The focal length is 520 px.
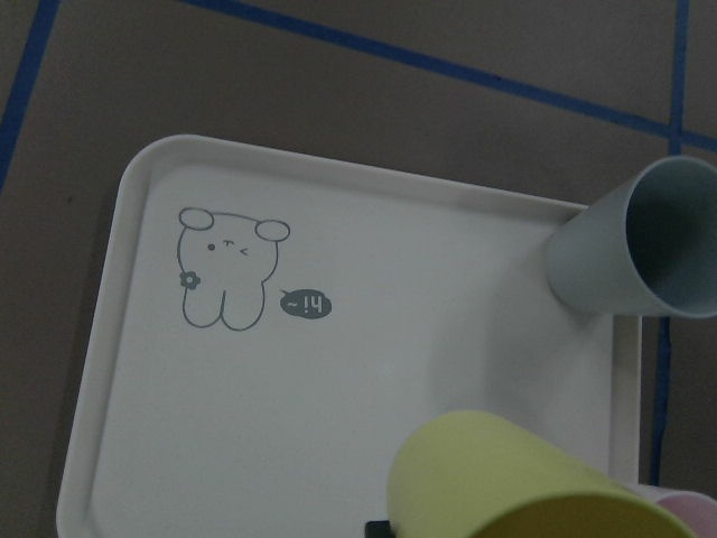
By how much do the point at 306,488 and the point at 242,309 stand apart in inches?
3.96

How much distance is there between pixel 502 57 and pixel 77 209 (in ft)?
0.902

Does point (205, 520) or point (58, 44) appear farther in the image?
point (58, 44)

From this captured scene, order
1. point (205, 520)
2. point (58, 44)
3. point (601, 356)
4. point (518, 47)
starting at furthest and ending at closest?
point (518, 47), point (601, 356), point (58, 44), point (205, 520)

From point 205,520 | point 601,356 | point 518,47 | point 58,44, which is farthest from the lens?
point 518,47

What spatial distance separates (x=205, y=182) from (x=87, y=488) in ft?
0.545

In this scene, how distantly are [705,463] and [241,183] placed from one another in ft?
1.099

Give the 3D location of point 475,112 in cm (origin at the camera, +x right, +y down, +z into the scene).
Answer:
(7.4, -10.2, 33.3)

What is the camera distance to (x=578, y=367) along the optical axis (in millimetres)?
318

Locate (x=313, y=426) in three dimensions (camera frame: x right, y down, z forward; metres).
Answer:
(-0.025, 0.084, 0.282)

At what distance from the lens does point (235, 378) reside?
10.93 inches

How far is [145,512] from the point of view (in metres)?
0.258

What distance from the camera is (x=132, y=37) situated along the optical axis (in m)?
0.296

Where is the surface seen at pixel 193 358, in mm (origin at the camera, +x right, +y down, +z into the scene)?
(-87, 45, 274)

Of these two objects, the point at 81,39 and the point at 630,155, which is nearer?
the point at 81,39

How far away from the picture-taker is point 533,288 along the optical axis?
1.048 feet

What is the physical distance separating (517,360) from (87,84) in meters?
0.291

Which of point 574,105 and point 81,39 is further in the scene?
point 574,105

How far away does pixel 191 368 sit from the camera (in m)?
0.273

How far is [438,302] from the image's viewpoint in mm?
307

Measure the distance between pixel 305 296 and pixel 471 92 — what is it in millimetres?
170

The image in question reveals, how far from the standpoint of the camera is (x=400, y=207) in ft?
1.019

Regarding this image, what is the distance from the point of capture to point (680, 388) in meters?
0.333
